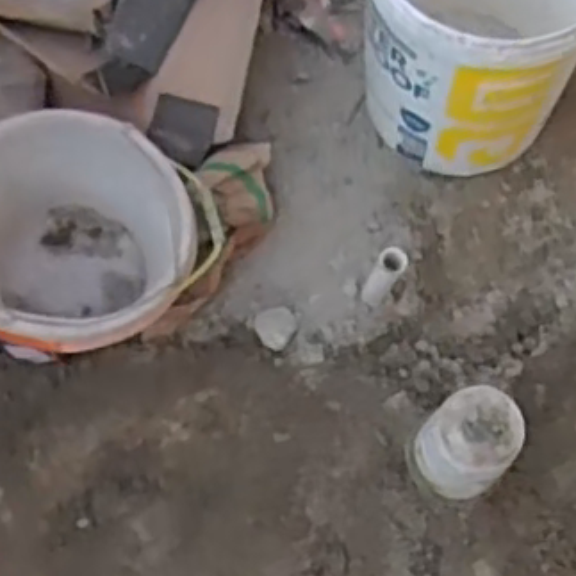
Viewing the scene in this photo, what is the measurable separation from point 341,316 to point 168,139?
31.2 cm

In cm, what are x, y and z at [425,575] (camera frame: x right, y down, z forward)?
(16.7, 34.9, 123.6)

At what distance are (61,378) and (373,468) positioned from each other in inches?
16.18

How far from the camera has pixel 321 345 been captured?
1323 millimetres

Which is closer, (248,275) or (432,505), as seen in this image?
(432,505)

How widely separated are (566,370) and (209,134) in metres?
0.548

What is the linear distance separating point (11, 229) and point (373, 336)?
47.1cm

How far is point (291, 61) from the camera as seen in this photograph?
56.77 inches

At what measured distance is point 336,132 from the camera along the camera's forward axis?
1.435 meters

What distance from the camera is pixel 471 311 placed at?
1.350 metres

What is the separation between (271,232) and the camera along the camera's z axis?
4.622 ft

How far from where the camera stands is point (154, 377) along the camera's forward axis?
1332 millimetres

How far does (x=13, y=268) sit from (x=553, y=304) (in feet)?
2.282

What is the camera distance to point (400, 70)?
4.045 ft

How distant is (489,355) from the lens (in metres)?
1.321

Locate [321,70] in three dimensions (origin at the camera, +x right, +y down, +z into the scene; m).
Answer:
(0.049, -0.306, 1.462)

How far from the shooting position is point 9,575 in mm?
1264

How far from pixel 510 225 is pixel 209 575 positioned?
1.990 ft

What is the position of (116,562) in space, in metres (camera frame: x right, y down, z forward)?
(-0.208, 0.335, 1.265)
